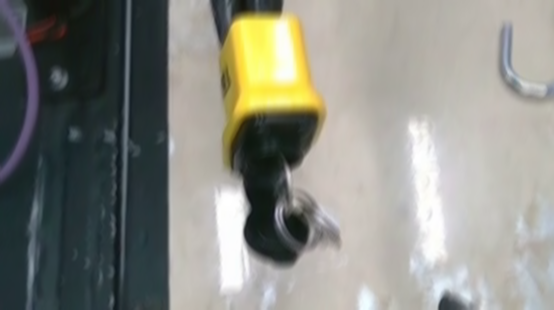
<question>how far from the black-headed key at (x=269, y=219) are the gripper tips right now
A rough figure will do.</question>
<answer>41 millimetres.</answer>
